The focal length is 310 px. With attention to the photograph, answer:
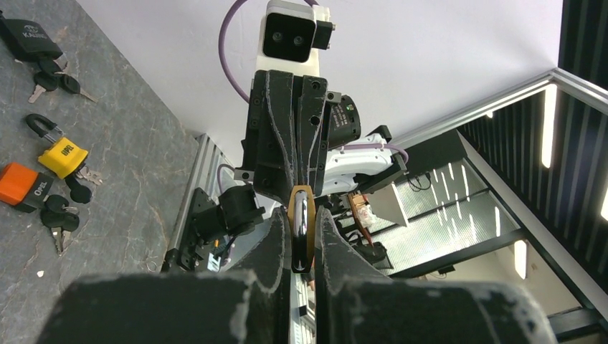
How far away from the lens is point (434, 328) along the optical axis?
30 millimetres

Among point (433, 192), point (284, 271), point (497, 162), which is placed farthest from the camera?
point (433, 192)

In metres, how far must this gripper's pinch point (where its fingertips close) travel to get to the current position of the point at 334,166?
0.321

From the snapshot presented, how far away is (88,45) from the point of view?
551mm

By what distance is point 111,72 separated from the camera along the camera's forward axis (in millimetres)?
579

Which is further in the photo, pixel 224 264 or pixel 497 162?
pixel 497 162

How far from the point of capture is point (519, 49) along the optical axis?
0.788 m

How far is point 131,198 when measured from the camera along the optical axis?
0.501 meters

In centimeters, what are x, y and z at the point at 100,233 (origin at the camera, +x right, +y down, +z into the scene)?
(-28.5, 8.3, 42.1)

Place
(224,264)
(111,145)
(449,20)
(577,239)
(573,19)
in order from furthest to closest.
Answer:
(577,239), (573,19), (449,20), (224,264), (111,145)

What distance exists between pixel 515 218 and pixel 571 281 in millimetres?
847

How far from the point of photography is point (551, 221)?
3.441m

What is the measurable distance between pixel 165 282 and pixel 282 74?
238 mm

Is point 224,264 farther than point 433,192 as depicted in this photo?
No

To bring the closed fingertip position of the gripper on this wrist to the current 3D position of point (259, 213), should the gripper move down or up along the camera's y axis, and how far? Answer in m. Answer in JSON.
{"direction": "down", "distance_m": 0.055}

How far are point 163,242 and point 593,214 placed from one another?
12.061 feet

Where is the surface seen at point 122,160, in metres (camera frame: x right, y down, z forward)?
(-0.312, -0.021, 0.515)

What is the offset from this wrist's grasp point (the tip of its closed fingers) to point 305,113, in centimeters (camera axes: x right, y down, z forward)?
(-0.1, -6.6, 9.6)

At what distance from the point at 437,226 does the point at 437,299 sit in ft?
15.373

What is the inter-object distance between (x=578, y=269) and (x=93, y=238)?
425.9 centimetres

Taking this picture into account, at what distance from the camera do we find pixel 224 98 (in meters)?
0.775

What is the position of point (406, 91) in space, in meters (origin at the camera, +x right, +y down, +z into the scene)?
(0.260, -0.220, 0.830)

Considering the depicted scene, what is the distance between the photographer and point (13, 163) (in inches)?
13.32

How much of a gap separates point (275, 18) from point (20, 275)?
362 mm

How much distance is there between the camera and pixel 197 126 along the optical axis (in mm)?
812

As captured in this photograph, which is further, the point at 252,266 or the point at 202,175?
the point at 202,175

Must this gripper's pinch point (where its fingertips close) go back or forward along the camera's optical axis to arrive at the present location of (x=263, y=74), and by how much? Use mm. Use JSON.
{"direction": "forward", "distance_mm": 109}
